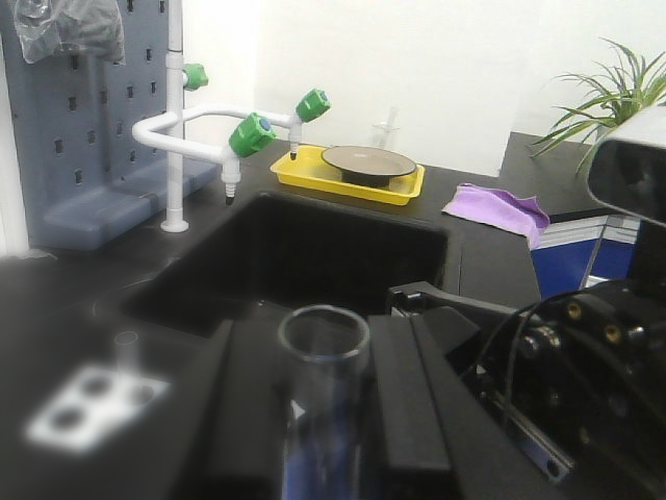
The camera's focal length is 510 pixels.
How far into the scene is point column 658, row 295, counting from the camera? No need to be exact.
~19cm
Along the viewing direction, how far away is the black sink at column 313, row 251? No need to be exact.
~107cm
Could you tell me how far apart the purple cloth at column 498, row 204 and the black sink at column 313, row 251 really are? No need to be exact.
~42cm
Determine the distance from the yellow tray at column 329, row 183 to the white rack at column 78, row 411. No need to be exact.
~80cm
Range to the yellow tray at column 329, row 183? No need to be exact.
~111cm
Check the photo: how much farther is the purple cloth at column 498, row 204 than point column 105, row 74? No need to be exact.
~30cm
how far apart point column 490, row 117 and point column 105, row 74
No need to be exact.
~91cm
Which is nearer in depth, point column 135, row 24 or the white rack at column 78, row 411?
the white rack at column 78, row 411
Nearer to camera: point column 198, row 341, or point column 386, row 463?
point column 386, row 463
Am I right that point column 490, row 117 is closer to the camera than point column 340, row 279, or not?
no
